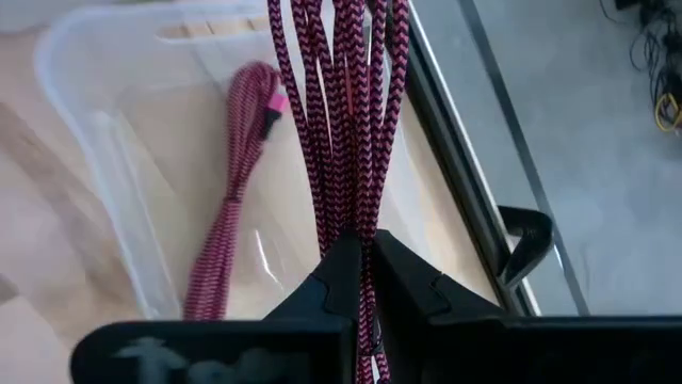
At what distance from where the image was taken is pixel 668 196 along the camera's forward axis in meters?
2.219

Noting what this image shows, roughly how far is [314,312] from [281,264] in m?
0.176

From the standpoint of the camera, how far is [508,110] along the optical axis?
1590mm

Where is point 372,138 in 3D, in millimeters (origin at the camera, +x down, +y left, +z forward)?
(-15, -9, 99)

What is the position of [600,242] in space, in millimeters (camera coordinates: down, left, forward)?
(290, -1461, 1918)

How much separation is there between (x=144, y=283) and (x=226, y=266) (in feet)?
0.151

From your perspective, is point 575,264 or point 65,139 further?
point 575,264

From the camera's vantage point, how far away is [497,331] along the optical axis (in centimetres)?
4.1

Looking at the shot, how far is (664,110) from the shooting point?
2.169 meters

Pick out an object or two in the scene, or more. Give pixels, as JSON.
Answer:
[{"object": "bundled magenta cable", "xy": [341, 118]}]

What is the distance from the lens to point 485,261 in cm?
30.6

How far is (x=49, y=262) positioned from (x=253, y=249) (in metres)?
0.105

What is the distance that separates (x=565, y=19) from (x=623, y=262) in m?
1.423

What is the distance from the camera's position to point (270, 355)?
0.117 feet

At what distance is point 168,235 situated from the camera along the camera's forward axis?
0.201 meters

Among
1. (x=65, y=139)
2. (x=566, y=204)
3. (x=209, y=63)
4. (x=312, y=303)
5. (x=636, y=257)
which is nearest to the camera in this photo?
(x=312, y=303)

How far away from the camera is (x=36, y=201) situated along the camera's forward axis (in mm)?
174

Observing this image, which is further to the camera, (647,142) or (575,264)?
(647,142)
